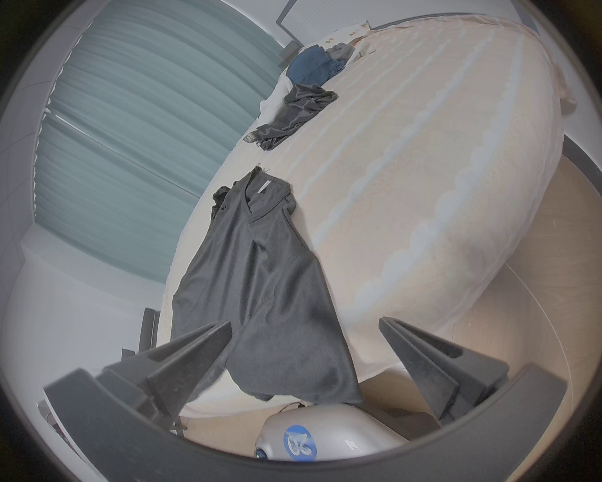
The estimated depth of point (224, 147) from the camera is 1.38 meters.
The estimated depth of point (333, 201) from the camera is 0.17 meters.
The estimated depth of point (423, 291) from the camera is 0.09 meters.
